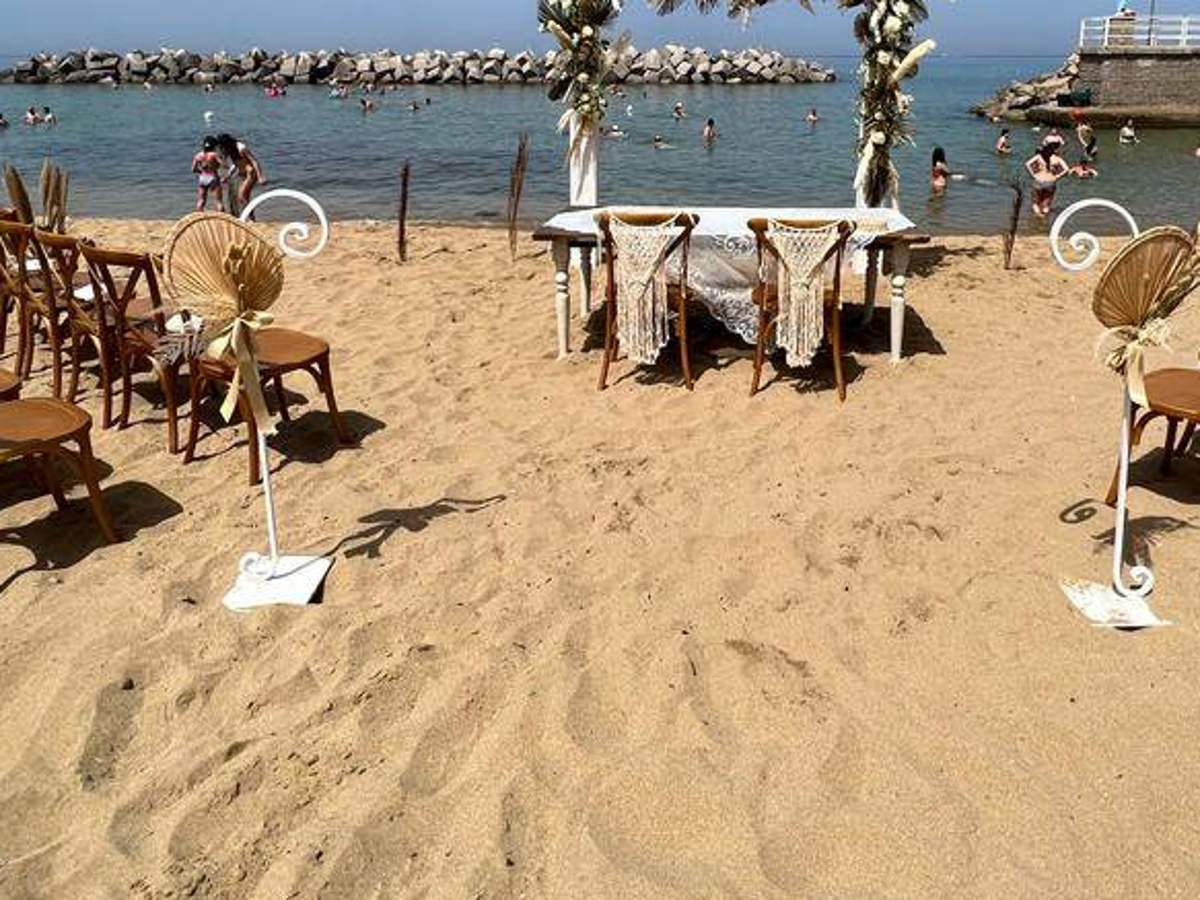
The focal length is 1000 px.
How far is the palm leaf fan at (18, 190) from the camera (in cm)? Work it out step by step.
Opposite edges: (8, 164), (28, 224)
True size ~ 33.7 cm
Size in pixels = sqrt((28 - 8)**2 + (224 - 164)**2) = 63 px
Distance = focal length * true size / size in pixels = 1000 * 33.7 / 63 = 534.9 cm
